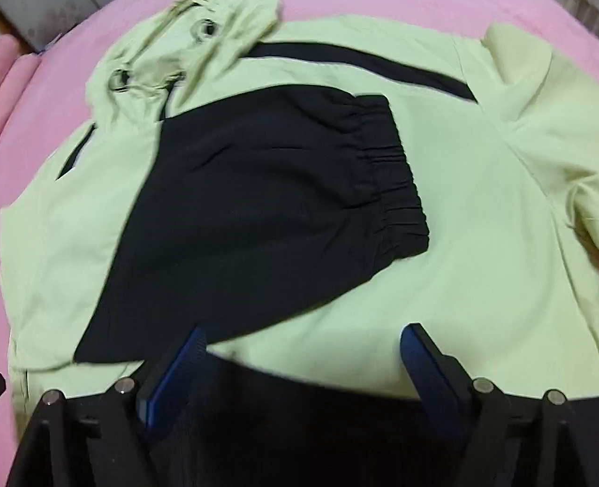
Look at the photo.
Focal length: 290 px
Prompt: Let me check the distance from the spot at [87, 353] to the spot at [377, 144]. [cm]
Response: 25.4

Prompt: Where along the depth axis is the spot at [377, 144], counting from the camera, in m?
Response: 0.169

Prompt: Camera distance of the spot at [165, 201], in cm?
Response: 19.3

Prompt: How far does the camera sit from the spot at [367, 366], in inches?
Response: 5.3

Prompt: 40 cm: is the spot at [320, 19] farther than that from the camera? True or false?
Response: false

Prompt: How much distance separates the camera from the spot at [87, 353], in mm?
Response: 162

